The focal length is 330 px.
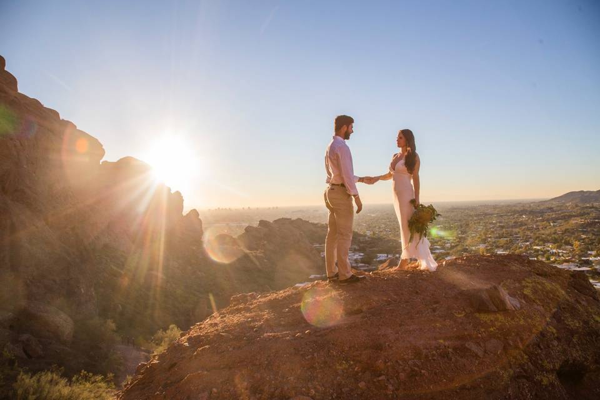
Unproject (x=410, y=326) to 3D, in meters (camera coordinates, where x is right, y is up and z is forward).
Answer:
(1.25, -1.43, 3.68)

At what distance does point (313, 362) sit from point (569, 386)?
2.85m

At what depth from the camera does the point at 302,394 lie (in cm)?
302

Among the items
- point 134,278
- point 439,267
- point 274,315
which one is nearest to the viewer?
point 274,315

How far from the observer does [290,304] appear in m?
5.00

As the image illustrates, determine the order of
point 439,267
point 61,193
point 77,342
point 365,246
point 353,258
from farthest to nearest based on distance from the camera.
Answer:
point 365,246, point 353,258, point 61,193, point 77,342, point 439,267

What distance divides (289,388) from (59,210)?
1991 cm

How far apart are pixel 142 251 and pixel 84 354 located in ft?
54.8

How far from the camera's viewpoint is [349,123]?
4.97 meters

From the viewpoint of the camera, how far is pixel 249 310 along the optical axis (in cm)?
527

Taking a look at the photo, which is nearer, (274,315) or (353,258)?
(274,315)

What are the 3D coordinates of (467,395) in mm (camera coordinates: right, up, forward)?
(1548, -1808, 3000)

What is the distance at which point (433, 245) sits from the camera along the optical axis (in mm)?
36875

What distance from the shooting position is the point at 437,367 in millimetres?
3176

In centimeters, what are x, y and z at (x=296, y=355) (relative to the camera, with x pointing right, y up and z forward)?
(-4, -165, 345)

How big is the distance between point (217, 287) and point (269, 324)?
25200 millimetres

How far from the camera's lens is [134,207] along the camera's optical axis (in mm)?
30281

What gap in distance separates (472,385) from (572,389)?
1.43 metres

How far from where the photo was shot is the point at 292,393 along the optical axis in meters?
3.04

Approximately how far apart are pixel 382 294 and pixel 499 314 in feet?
4.47

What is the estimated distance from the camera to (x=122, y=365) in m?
12.4

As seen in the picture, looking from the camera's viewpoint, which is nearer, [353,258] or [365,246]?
[353,258]

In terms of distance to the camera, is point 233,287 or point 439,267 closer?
point 439,267
